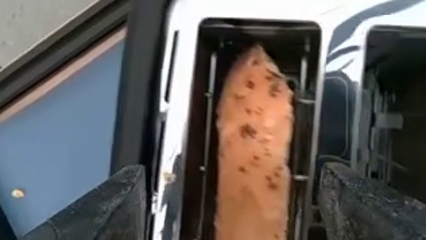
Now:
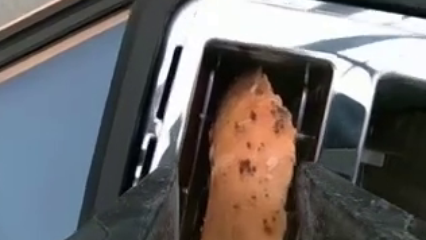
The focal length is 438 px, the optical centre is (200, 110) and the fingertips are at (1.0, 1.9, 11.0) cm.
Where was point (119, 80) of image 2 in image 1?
[126, 71]
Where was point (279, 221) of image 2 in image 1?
[283, 177]
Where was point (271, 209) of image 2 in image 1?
[273, 166]
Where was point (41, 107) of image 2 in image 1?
[73, 120]
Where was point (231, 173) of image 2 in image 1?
[235, 140]
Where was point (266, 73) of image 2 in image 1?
[262, 46]
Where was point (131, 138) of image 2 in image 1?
[142, 122]
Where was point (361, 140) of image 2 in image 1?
[359, 94]
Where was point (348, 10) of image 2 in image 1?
out of view
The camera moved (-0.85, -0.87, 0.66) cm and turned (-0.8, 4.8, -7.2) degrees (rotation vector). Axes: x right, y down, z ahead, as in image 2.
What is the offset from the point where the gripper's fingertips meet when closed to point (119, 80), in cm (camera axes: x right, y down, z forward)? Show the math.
In image 1: (126, 71)
Lens distortion: small
Without the rotation = (126, 71) rotated by (0.8, -4.8, 7.2) degrees = (94, 53)
Shift in y = 53 - 80 = -27 px
Pixels from centre = 53 - 110 = -57 px
Depth = (focal length · move down - pixels from centre · move ahead) / shift = (438 · (-0.87) - (-57) · 0.66) / (-27) = (-381.06 - (-37.62)) / (-27) = -343.44 / (-27) = 12.7 cm
Right of the camera = (x - centre x) · depth / focal length = (119 - 200) · 12.7 / 438 = -2.3 cm
Down from the camera = (y - centre y) · depth / focal length = (80 - 110) · 12.7 / 438 = -0.9 cm
Offset = (right, down, depth) - fingertips = (-2.3, -0.9, 12.7) - (1.0, 1.9, 11.0) = (-3.3, -2.8, 1.7) cm
Would the fingertips close on that exact spot? no
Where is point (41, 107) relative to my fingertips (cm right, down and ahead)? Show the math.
In image 1: (73, 120)
Lens distortion: small
Without the rotation = (73, 120) rotated by (0.8, -4.8, 7.2) degrees = (32, 95)
Shift in y = 95 - 107 = -12 px
Pixels from centre = 95 - 110 = -15 px
Depth = (focal length · move down - pixels from centre · move ahead) / shift = (438 · (-0.87) - (-15) · 0.66) / (-12) = (-381.06 - (-9.9)) / (-12) = -371.16 / (-12) = 30.9 cm
Right of the camera = (x - centre x) · depth / focal length = (41 - 200) · 30.9 / 438 = -11.2 cm
Down from the camera = (y - centre y) · depth / focal length = (107 - 110) · 30.9 / 438 = -0.2 cm
Offset = (right, down, depth) - fingertips = (-11.2, -0.2, 30.9) - (1.0, 1.9, 11.0) = (-12.2, -2.1, 19.9) cm
Would the fingertips close on that exact spot? no
